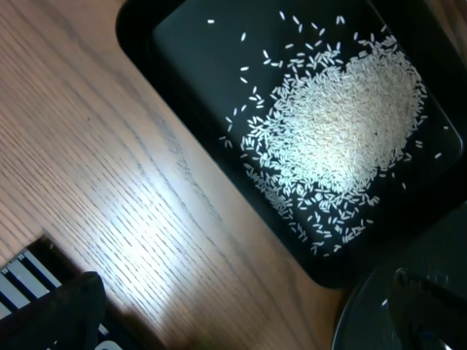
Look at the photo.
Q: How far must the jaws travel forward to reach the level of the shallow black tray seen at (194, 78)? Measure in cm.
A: In the pointing direction, the distance still to close between the jaws and the shallow black tray seen at (194, 78) is 19.8 cm.
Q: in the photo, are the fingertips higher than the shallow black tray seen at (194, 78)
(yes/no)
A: No.
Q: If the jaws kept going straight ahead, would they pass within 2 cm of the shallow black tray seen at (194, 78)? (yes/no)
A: no
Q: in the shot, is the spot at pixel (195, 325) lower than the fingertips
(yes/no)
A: Yes.
